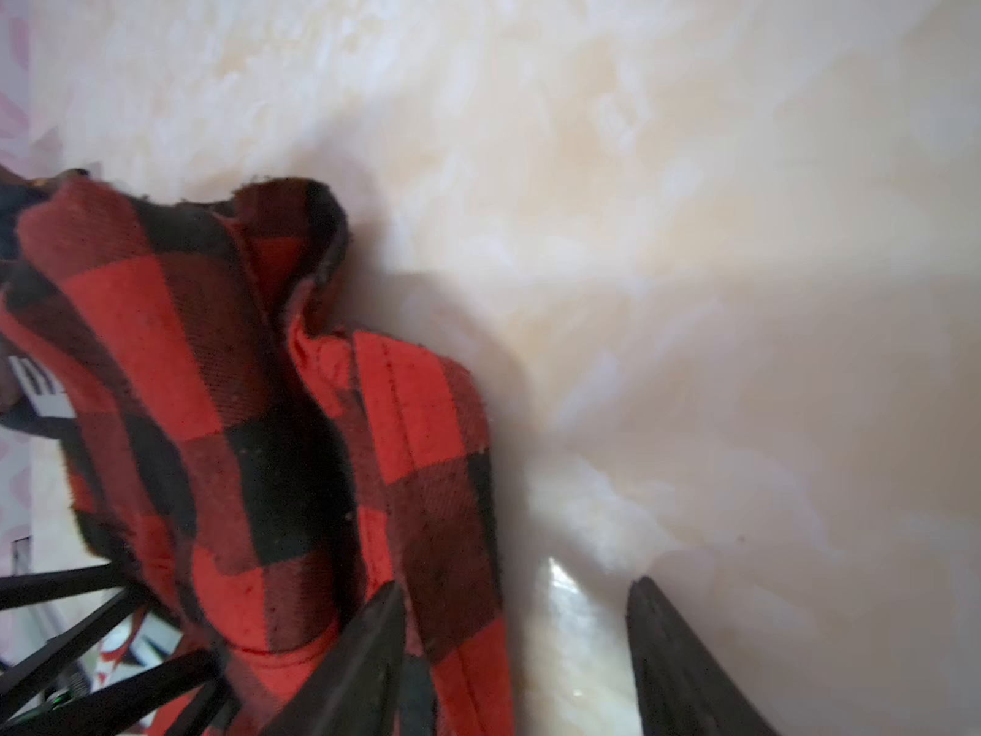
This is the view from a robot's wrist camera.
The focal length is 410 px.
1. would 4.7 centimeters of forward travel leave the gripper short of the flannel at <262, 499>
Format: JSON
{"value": false}
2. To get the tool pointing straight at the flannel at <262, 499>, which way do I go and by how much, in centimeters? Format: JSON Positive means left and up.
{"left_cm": 6.7, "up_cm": 0.7}
